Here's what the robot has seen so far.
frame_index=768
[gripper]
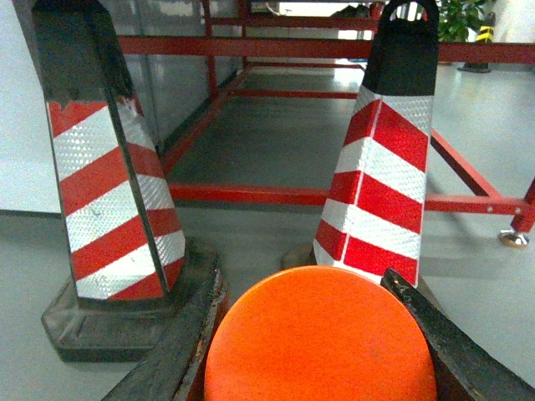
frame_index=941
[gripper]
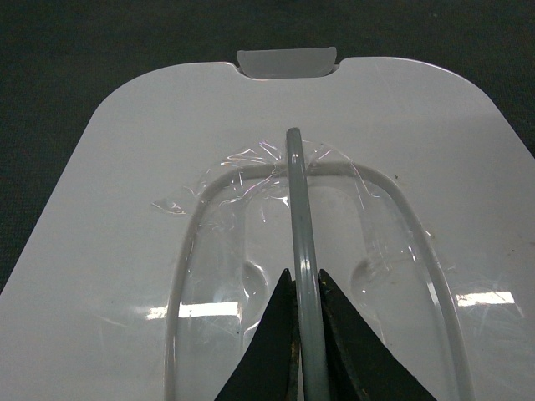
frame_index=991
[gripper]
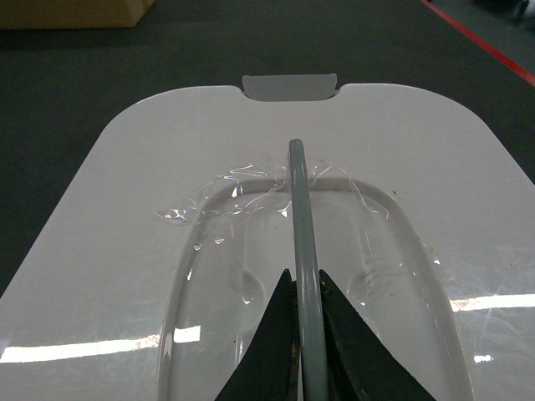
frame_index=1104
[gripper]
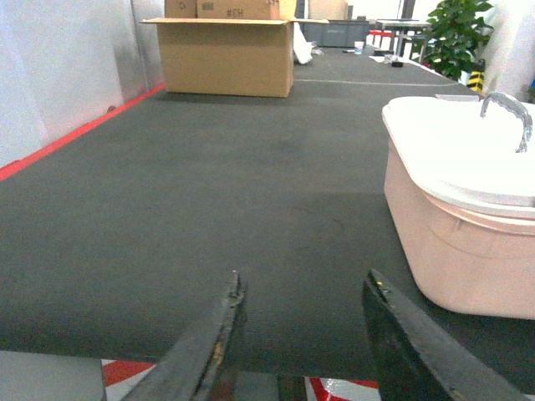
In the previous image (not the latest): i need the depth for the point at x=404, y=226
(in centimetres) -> It's about 14.0 centimeters away.
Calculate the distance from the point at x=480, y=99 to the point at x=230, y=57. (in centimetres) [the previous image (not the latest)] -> They're about 50.8 centimeters apart.
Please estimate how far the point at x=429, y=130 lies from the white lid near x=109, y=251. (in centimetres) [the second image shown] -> It comes to 16.4 centimeters.
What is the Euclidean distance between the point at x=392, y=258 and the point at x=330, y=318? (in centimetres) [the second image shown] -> Roughly 6.4 centimeters in a straight line.
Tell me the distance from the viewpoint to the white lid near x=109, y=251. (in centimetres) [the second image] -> Close to 13.3 centimeters.
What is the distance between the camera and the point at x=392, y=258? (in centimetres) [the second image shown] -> Close to 13.0 centimeters.
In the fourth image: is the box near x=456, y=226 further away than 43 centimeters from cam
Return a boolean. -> False
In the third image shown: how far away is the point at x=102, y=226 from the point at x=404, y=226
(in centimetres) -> I'd say 13.1 centimeters.
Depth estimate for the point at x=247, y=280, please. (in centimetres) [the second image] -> Roughly 12.3 centimeters from the viewpoint.
